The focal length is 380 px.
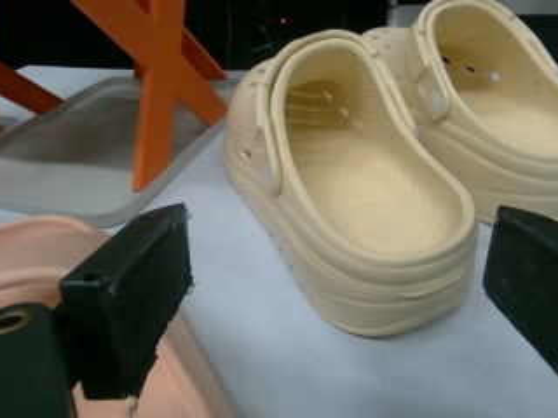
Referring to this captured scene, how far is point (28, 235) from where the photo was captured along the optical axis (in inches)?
9.00

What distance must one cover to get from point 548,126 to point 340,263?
7.34 inches

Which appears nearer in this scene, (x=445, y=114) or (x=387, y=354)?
(x=387, y=354)

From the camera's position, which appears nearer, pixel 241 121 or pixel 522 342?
pixel 522 342

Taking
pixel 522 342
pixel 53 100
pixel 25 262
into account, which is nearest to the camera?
pixel 25 262

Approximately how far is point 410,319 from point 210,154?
0.789 feet

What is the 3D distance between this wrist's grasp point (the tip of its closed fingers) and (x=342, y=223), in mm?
92

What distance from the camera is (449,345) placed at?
172 mm

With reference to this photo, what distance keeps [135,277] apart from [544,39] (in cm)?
121.7

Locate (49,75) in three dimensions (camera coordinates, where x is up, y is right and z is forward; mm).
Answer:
(209, -359, 610)

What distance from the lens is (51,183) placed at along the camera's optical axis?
340mm

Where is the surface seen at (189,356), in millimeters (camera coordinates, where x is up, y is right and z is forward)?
(-68, -41, 177)

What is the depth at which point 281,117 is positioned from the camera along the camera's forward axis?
0.210 metres

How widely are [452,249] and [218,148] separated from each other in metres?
0.247

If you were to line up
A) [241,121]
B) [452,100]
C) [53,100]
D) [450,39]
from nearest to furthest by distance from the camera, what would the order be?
[452,100], [241,121], [450,39], [53,100]

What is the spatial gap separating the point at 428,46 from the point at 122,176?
0.857ft

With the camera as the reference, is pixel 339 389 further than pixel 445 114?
No

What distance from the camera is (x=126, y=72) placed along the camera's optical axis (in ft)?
1.851

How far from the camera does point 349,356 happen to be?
0.177m

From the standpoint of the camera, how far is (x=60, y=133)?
42.3cm

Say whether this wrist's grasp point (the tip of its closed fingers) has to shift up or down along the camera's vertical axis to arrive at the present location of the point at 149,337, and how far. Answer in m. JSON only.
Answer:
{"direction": "down", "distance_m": 0.020}

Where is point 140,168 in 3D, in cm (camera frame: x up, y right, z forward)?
(3.0, -10.2, 28.6)

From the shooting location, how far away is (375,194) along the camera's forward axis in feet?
0.703

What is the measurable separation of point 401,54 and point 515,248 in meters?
0.236

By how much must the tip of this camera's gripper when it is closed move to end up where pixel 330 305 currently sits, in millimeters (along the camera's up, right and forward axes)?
(-40, 10, 69)

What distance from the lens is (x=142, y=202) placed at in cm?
29.2

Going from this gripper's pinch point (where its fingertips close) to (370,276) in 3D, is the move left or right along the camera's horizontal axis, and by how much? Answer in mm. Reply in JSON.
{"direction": "right", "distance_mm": 23}
